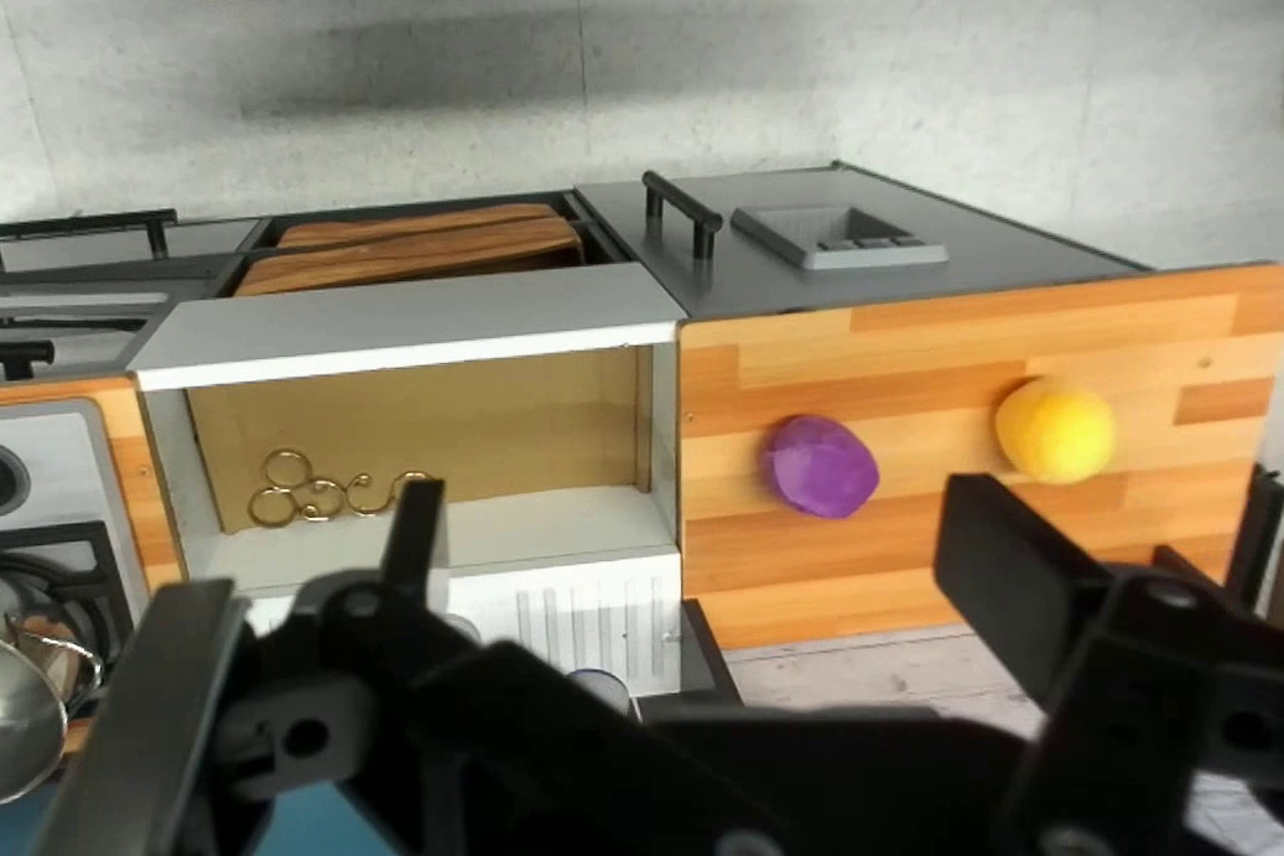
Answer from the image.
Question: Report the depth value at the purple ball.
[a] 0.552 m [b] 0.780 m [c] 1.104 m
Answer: a

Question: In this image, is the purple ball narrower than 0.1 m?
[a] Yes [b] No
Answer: a

